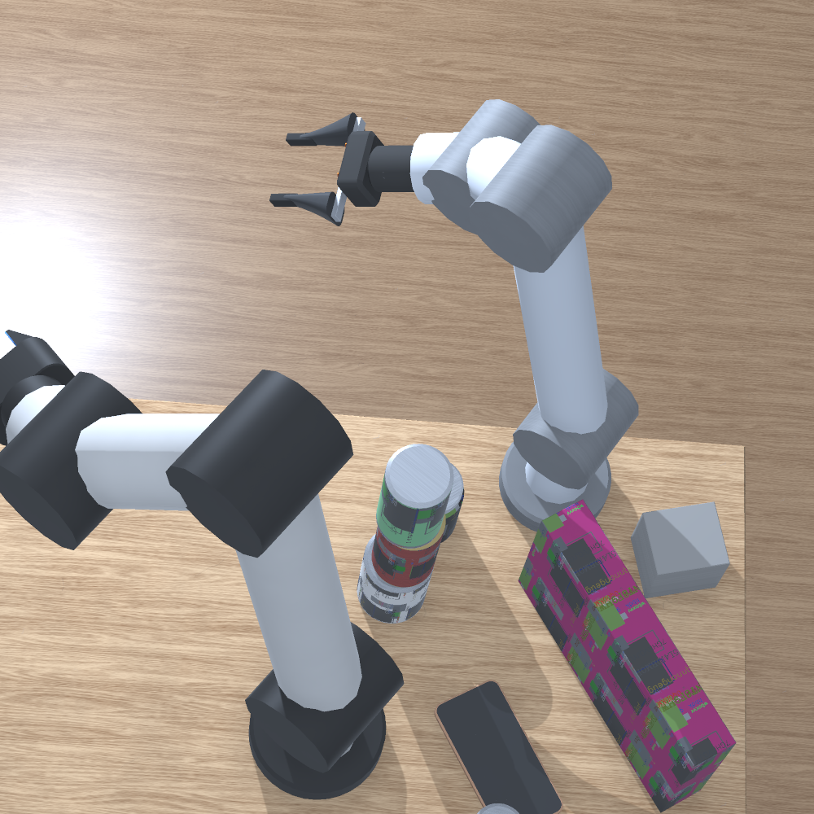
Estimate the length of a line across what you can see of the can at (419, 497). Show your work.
Actual size ≈ 6.4 cm
Endpoints: (382, 488), (447, 504)
Size in pixels = sqrt((447 - 382)^2 + (504 - 488)^2) = 67 px
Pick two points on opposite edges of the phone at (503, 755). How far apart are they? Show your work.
Actual size ≈ 7.7 cm
Endpoints: (466, 775), (530, 741)
Size in pixels = sqrt((530 - 466)^2 + (775 - 741)^2) = 72 px
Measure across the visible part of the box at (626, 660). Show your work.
Actual size ≈ 32.3 cm
Endpoints: (541, 522), (703, 785)
Size in pixels = sqrt((703 - 541)^2 + (785 - 522)^2) = 309 px
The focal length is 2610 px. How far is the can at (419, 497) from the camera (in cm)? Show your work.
Distance = focal length * actual size / size in pixels = 2610 * 6.4 / 67 = 249.3 cm
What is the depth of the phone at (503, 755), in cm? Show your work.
Distance = focal length * actual size / size in pixels = 2610 * 7.7 / 72 = 279.1 cm
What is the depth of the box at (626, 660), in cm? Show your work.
Distance = focal length * actual size / size in pixels = 2610 * 32.3 / 309 = 272.8 cm
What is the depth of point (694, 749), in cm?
257.3
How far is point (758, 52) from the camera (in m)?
3.892
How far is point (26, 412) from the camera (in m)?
2.340
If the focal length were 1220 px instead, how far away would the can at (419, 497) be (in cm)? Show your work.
Distance = focal length * actual size / size in pixels = 1220 * 6.4 / 67 = 116.5 cm
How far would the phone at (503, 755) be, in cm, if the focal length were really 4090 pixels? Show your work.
Distance = focal length * actual size / size in pixels = 4090 * 7.7 / 72 = 437.4 cm
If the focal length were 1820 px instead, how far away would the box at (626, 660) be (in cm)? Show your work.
Distance = focal length * actual size / size in pixels = 1820 * 32.3 / 309 = 190.2 cm
